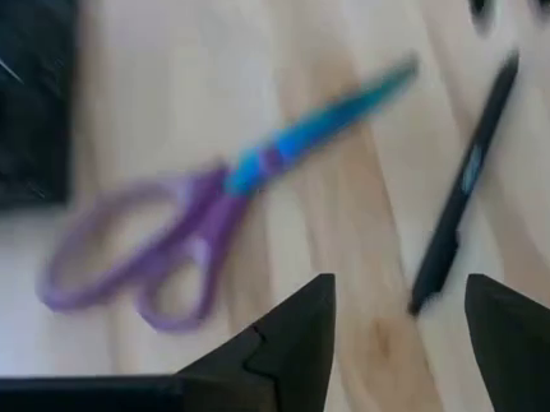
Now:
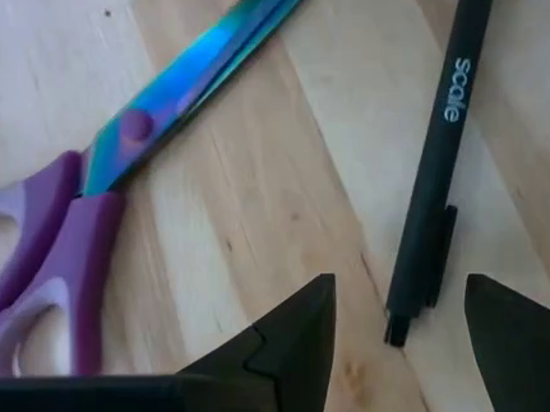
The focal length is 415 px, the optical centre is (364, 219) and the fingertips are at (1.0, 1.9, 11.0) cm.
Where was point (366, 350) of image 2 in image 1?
[392, 316]
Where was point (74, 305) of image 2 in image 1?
[206, 262]
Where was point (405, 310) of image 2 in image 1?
[420, 293]
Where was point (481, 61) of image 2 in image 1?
[488, 156]
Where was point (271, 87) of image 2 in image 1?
[357, 147]
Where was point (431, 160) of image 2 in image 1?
[449, 211]
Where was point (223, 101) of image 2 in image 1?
[326, 151]
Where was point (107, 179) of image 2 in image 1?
[243, 185]
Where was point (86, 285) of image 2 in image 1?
[214, 250]
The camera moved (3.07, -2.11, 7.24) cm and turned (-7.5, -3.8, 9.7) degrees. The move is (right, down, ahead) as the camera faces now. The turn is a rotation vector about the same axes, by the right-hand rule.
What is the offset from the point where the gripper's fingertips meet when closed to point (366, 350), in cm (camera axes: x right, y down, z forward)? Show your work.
Match in image 1: (392, 316)
Lens distortion: small
With the camera's turn undone = (392, 316) rotated by (7.5, 3.8, -9.7) degrees = (430, 253)
Parallax in y = 253 − 350 = -97 px
Pixels from centre = 253 − 219 = 34 px
Depth = (focal length × move down − pixels from centre × move ahead) / parallax = (415 × (-2.11) − 34 × 7.24) / (-97) = (-875.65 − 246.16) / (-97) = -1121.81 / (-97) = 11.6 cm
Right of the camera = (x − centre x) × depth / focal length = (366 − 364) × 11.6 / 415 = 0.1 cm
Down from the camera = (y − centre y) × depth / focal length = (350 − 219) × 11.6 / 415 = 3.7 cm
Offset = (right, down, depth) − fingertips = (0.1, 3.7, 11.6) − (1.0, 1.9, 11.0) = (-0.9, 1.8, 0.6) cm
Is that point where the fingertips would close? no
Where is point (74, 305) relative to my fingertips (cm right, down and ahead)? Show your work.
Match in image 1: (206, 262)
Lens distortion: small
With the camera's turn undone = (206, 262) rotated by (7.5, 3.8, -9.7) degrees = (243, 230)
Parallax in x = 243 − 74 = 169 px
Pixels from centre = 243 − 364 = -121 px
Depth = (focal length × move right − pixels from centre × move ahead) / parallax = (415 × 3.07 − (-121) × 7.24) / 169 = (1274.05 − (-876.04)) / 169 = 2150.09 / 169 = 12.7 cm
Right of the camera = (x − centre x) × depth / focal length = (74 − 364) × 12.7 / 415 = -8.9 cm
Down from the camera = (y − centre y) × depth / focal length = (305 − 219) × 12.7 / 415 = 2.6 cm
Offset = (right, down, depth) − fingertips = (-8.9, 2.6, 12.7) − (1.0, 1.9, 11.0) = (-9.9, 0.7, 1.7) cm
Is that point where the fingertips would close? no
